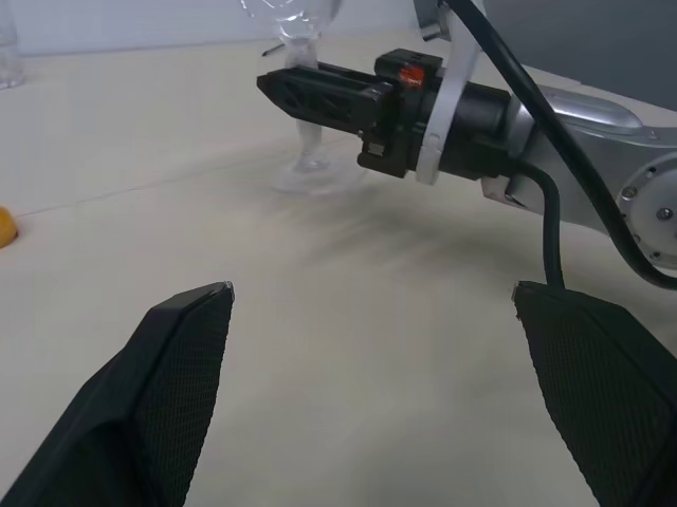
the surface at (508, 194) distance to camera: 22 cm
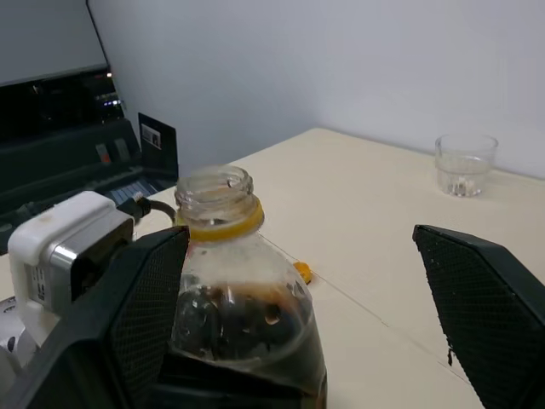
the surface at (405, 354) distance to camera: 32 cm
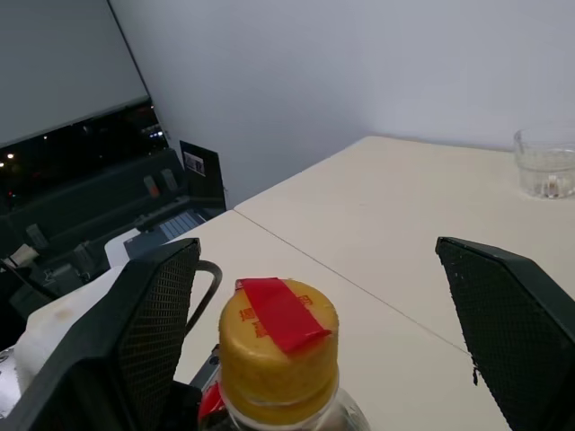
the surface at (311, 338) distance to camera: 8 cm
